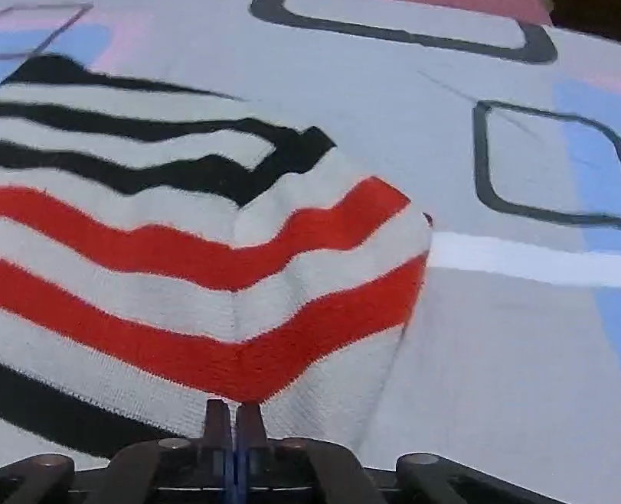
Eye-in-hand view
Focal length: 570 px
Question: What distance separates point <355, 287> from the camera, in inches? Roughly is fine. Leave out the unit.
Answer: 8

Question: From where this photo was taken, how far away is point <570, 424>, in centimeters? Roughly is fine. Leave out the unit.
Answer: 19

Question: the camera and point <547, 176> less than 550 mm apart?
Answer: Yep

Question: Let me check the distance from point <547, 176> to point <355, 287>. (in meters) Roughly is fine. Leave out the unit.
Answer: 0.17

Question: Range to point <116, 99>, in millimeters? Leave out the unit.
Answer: 273

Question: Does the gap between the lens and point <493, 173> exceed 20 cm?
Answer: Yep

